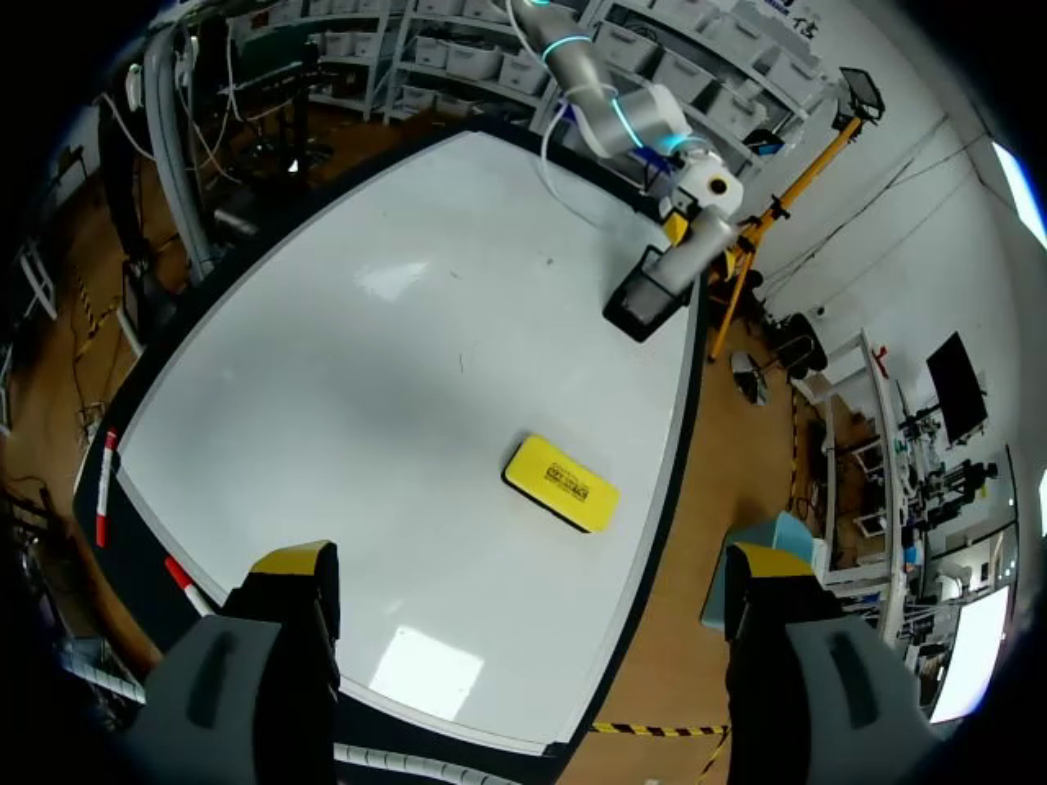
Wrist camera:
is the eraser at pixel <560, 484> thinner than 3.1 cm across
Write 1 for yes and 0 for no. 0
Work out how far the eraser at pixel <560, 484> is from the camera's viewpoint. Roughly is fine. about 0.31 m
